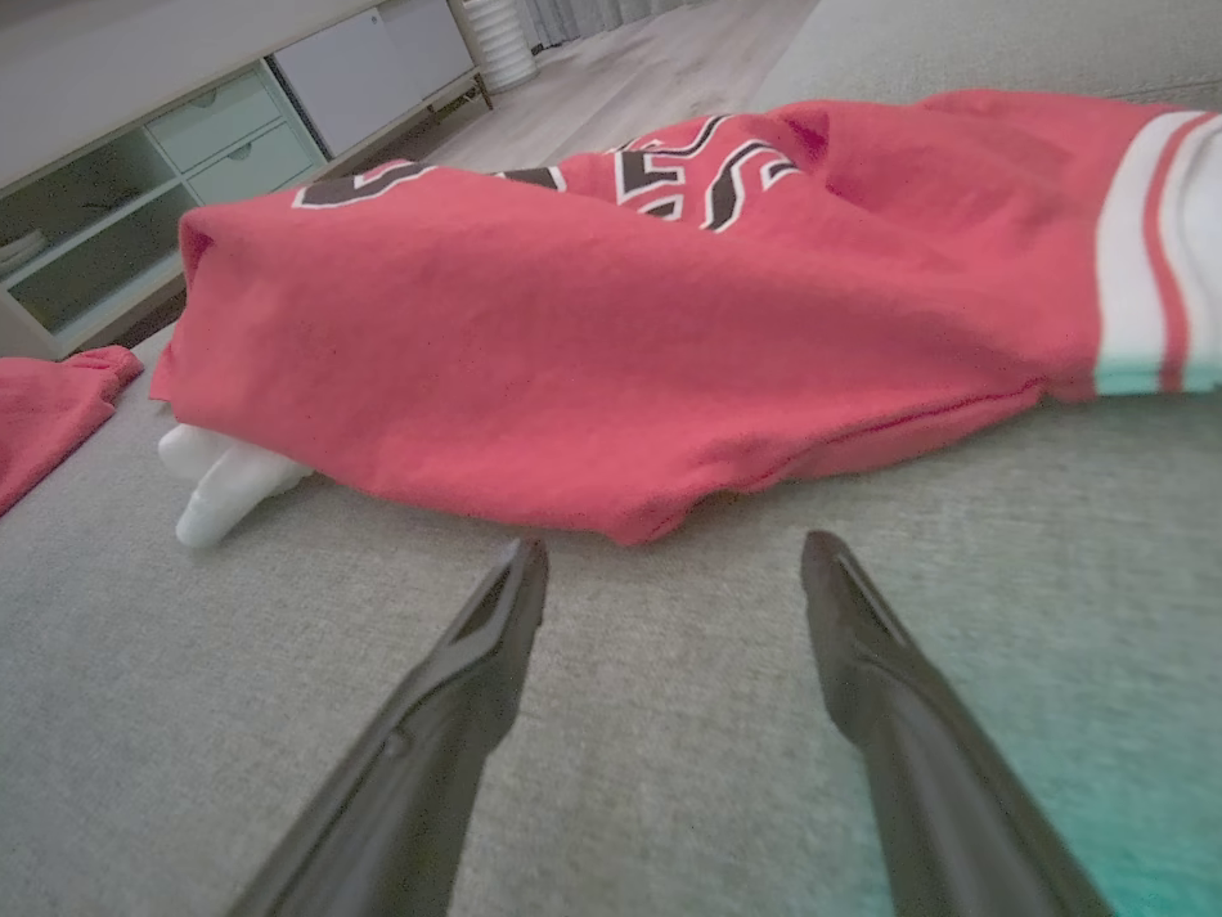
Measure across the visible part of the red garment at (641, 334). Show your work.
Actual size ≈ 23.9 cm
Opposite edges: (173, 403), (1095, 268)
Apparent size = sqrt((1095 - 173)^2 + (403 - 268)^2) = 932 px
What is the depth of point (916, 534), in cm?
11.5
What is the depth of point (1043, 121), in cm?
19.4
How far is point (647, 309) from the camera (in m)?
0.13
